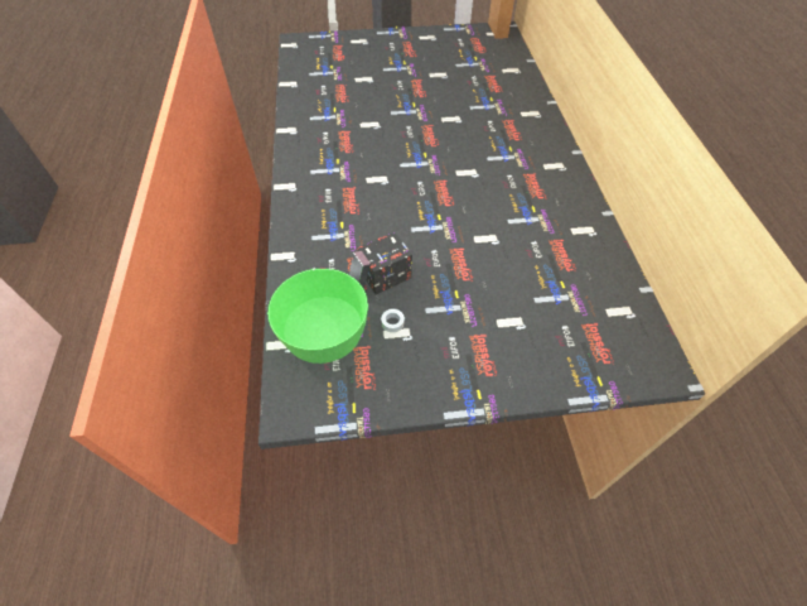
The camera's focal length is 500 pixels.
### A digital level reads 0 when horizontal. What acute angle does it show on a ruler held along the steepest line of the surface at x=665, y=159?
~90°

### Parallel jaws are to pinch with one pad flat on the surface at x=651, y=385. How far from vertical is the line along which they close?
~0°

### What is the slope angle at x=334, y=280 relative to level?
~81°

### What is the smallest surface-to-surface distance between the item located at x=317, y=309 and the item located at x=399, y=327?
~36 mm

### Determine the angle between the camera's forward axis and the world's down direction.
~36°

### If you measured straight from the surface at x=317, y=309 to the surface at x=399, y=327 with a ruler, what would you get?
~187 mm

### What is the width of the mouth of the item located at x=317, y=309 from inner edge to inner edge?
~195 mm

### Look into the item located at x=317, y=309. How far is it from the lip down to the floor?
~79 mm

